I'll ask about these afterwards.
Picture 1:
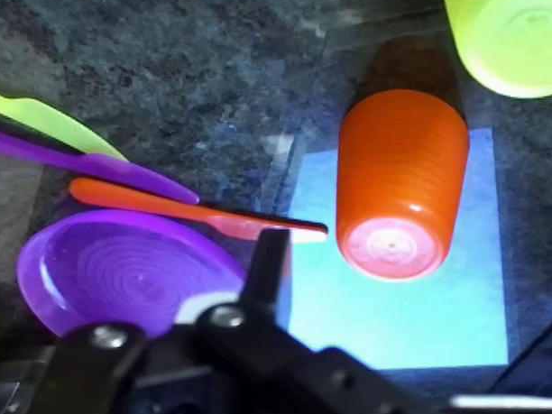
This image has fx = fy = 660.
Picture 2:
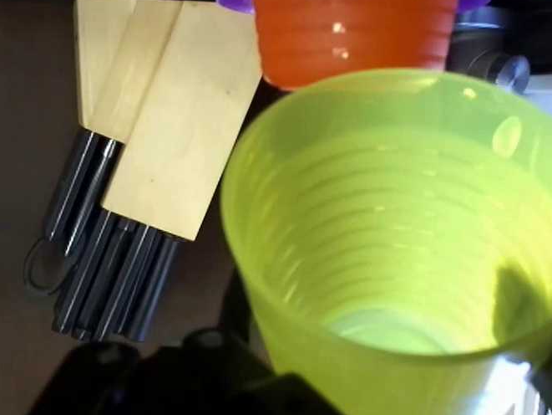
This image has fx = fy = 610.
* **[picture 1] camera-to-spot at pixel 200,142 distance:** 42.1 cm
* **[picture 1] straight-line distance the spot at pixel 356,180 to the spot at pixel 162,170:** 16.3 cm
